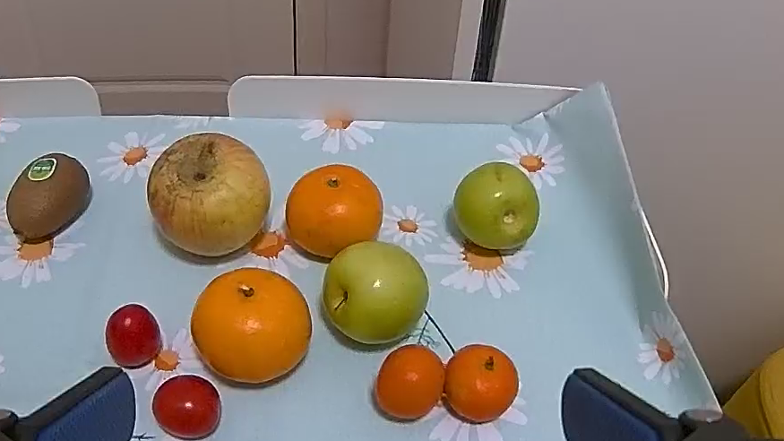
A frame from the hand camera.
which is wider irl, the small orange at [480, 378] or the green apple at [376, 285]?
=> green apple
In the frame, which way do you look from the green apple to find the small orange at [480, 378]: down or up?
=> down
